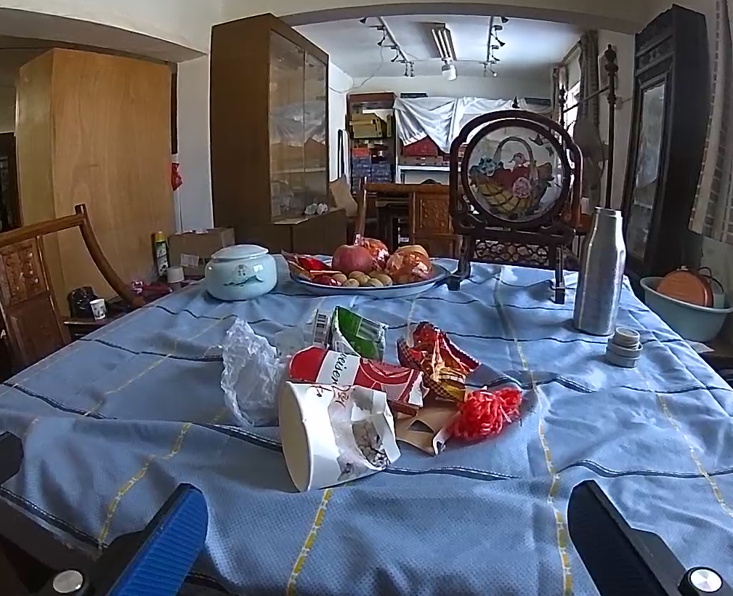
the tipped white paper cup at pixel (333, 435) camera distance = 301 mm
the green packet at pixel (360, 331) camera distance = 459 mm
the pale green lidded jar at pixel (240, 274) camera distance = 775 mm
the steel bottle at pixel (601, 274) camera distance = 603 mm
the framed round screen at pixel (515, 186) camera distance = 818 mm
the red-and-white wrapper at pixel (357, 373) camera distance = 386 mm
